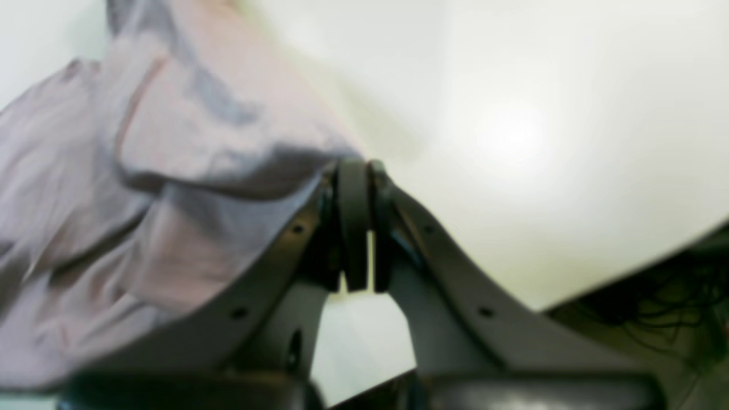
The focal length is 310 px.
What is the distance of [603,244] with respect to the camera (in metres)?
0.202

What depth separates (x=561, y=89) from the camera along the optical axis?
23.9 centimetres

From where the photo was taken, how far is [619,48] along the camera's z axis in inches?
9.64

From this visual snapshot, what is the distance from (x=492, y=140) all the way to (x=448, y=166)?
3.9 cm

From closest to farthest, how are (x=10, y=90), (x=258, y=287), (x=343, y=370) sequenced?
1. (x=258, y=287)
2. (x=343, y=370)
3. (x=10, y=90)

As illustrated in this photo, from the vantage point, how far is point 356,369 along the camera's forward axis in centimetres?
20.0

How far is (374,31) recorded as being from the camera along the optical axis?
0.271 m

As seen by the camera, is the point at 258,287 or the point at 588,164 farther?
the point at 588,164

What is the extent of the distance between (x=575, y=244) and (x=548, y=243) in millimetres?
17

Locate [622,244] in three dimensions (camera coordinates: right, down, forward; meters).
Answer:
(0.167, 0.025, 0.201)

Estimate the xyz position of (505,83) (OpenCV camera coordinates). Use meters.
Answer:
(0.110, -0.096, 0.245)

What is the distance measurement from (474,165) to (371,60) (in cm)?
12.5

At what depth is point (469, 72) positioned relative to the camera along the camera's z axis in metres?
0.250

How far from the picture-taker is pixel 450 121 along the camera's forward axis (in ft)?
0.787

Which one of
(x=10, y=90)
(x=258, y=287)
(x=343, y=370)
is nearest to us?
(x=258, y=287)

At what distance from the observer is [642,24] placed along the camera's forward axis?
0.250 m

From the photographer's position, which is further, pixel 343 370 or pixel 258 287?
pixel 343 370

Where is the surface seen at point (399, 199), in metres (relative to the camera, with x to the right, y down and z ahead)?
(0.010, -0.002, 0.094)

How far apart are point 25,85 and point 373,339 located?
0.395 meters

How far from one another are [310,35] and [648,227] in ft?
0.974

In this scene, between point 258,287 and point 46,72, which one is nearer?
point 258,287

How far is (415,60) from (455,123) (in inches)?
2.64

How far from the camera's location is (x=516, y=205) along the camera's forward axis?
21.5 centimetres
